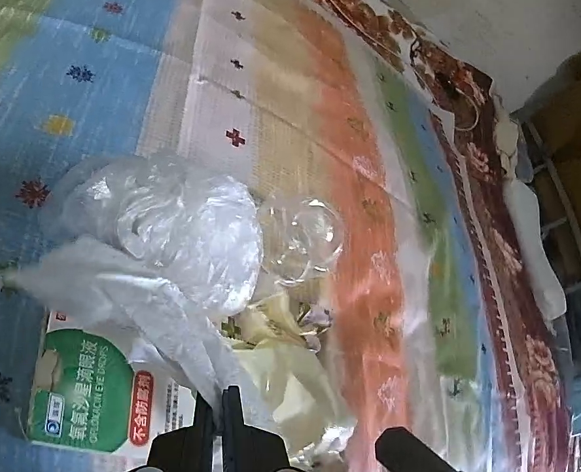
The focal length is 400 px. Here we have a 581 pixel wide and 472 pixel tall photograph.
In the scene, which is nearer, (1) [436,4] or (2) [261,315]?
(2) [261,315]

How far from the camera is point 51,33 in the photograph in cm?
26.1

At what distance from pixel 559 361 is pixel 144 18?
104.0 cm

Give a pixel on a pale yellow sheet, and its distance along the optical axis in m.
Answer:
(288,382), 0.222 m

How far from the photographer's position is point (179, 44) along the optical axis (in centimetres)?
35.7

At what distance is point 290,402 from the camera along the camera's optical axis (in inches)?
8.48

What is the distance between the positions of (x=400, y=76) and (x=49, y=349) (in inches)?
34.75

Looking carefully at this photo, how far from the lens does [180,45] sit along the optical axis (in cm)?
35.8

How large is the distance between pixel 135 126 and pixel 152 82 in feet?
0.19

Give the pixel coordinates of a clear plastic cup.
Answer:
[301, 238]

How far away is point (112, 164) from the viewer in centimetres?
19.4

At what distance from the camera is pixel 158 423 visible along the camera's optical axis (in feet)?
0.56

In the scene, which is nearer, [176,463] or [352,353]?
[176,463]

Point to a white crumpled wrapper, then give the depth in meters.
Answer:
(118, 284), 0.138 meters

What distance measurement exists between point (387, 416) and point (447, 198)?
461 mm

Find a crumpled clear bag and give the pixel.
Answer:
[184, 225]

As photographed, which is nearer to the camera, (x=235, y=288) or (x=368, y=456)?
(x=235, y=288)

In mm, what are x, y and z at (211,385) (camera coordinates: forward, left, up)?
(124, 25, -49)

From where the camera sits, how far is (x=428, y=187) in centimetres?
64.3

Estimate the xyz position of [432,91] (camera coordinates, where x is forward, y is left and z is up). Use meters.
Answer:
(0.940, -0.371, 0.375)

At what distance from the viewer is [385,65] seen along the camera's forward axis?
0.80 m
